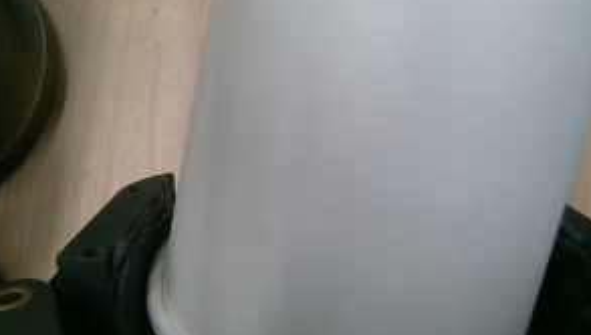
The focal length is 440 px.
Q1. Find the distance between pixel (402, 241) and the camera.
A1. 47mm.

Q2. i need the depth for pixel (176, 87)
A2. 165mm.

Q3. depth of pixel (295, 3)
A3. 47mm.

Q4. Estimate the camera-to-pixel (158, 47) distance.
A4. 168mm.

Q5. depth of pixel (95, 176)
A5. 155mm.

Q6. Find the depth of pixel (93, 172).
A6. 155mm.

